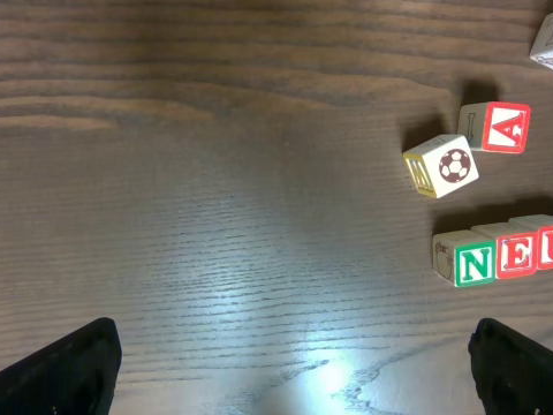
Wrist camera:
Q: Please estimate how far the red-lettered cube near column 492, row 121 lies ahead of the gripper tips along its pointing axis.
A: Looks like 16.0 centimeters.
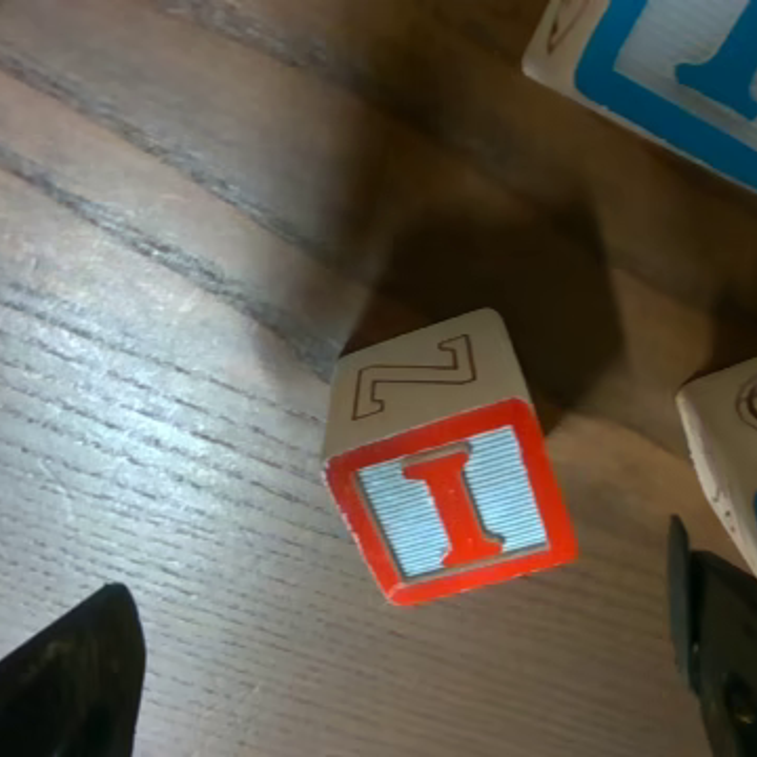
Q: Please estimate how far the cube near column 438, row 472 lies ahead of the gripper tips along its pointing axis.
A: Looks like 0.8 centimeters.
